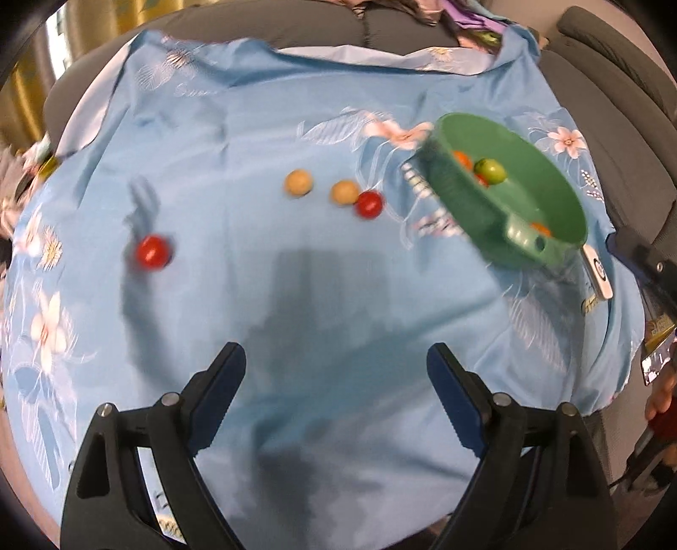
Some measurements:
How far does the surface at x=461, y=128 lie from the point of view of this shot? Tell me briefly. The estimated depth of the surface at x=461, y=128 from the camera is 25.5 centimetres.
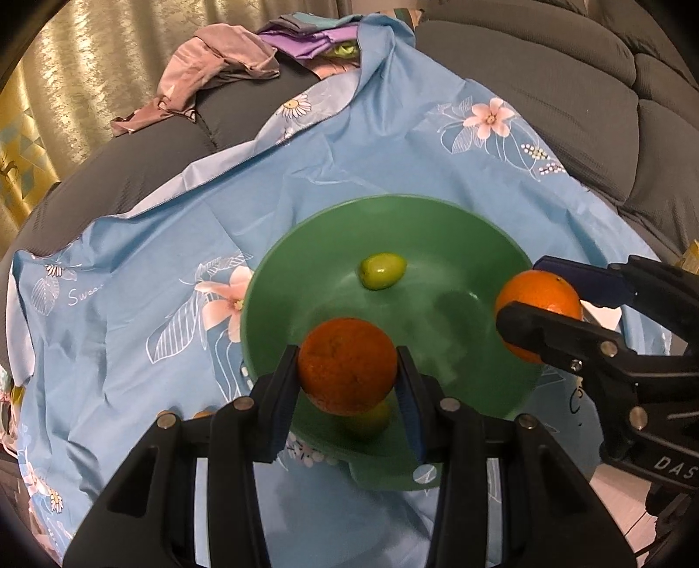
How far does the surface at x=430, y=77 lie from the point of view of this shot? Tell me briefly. The estimated depth of the surface at x=430, y=77 from the camera is 45.7 centimetres.
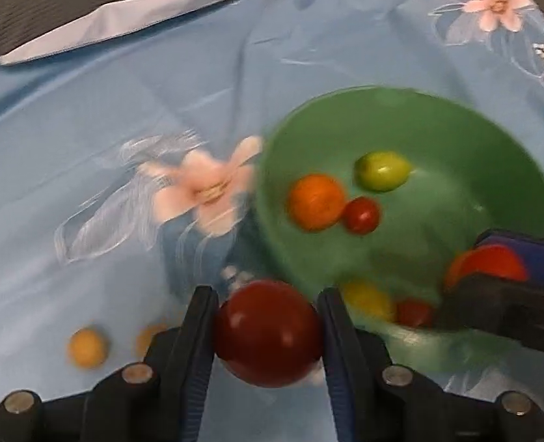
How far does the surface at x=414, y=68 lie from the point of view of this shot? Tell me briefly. The estimated depth of the surface at x=414, y=68 from the camera is 46.0 centimetres.
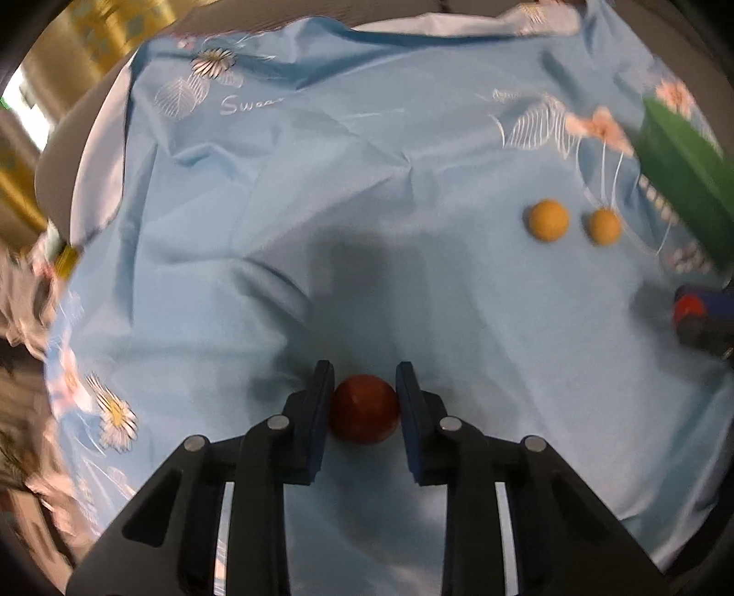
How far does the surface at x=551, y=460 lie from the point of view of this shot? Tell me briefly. The estimated depth of the surface at x=551, y=460 from the camera is 5.5 centimetres.
